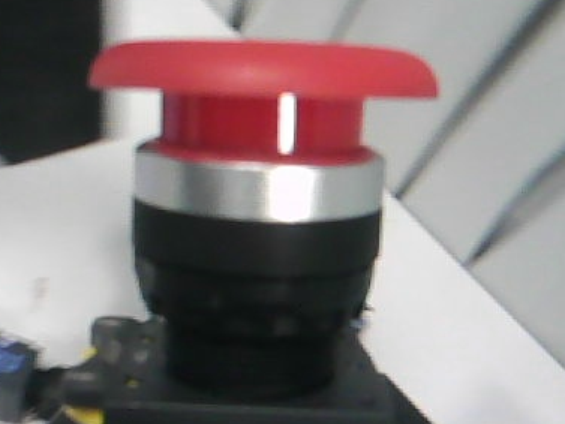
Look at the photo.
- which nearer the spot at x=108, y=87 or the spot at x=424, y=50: the spot at x=108, y=87
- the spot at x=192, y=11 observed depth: 66.5 centimetres
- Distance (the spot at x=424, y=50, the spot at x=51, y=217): 28.8 centimetres
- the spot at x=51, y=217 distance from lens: 45.9 centimetres
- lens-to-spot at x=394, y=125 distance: 59.3 centimetres
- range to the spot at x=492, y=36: 50.4 centimetres
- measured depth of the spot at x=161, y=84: 7.8 centimetres
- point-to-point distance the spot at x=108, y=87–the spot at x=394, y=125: 52.5 centimetres
